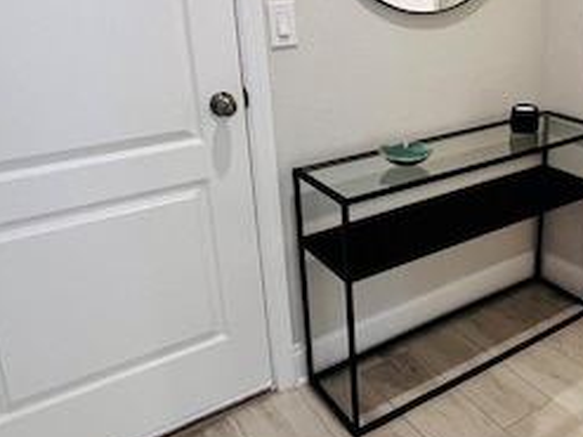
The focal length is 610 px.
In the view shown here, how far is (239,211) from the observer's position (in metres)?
1.74

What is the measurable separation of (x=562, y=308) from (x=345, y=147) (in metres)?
1.09

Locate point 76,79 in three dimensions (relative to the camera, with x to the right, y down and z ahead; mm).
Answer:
(-457, -319, 1473)

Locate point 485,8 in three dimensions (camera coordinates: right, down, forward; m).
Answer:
(0.64, -0.70, 1.90)

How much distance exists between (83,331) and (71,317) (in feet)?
0.16

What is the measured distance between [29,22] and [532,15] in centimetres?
153

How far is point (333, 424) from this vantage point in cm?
186

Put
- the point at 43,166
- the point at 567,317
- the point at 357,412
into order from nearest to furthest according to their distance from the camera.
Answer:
the point at 43,166
the point at 357,412
the point at 567,317

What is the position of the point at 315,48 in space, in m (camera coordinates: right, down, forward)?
(0.07, -0.47, 1.68)

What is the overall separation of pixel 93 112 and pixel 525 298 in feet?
5.45

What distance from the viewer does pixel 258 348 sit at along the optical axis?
76.3 inches

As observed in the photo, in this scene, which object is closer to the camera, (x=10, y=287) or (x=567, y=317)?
(x=10, y=287)

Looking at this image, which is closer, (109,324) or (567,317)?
(109,324)

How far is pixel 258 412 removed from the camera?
1946 millimetres

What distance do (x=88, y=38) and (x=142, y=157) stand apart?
299mm

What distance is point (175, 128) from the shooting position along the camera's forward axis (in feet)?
5.27

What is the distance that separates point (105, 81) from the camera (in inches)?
59.0

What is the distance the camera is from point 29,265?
1.58 meters

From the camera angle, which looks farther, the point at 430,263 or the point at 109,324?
the point at 430,263

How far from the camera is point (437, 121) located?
1.96 meters

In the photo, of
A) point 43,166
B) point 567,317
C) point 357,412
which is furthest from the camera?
point 567,317

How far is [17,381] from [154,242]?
423 millimetres

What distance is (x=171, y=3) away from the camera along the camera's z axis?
149 centimetres
